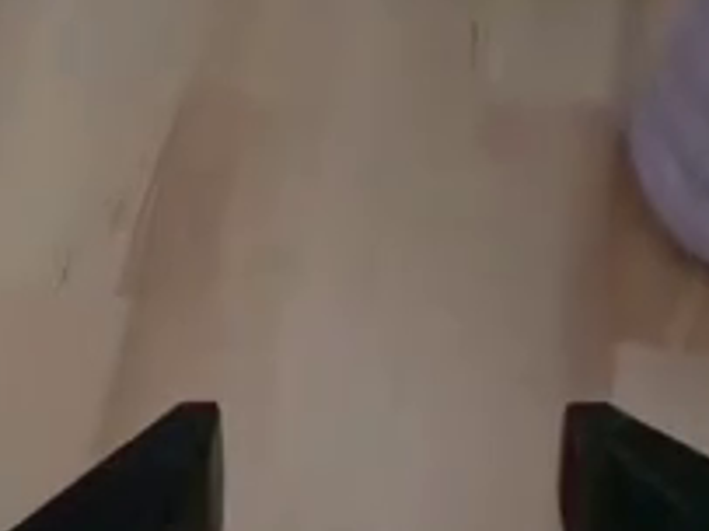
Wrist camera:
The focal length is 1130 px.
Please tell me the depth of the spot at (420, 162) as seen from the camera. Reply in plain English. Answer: I'd say 35.2 cm.
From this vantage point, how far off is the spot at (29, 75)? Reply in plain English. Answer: About 35.7 cm from the camera.
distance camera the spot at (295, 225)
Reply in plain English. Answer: I'd estimate 34.0 cm.
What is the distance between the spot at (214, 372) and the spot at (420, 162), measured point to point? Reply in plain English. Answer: Best guess: 9.3 cm.
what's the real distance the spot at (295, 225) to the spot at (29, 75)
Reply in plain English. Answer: My estimate is 10.0 cm.
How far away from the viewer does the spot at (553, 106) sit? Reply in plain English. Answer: It's 36.5 cm away.
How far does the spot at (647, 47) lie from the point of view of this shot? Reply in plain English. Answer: That's 37.7 cm.
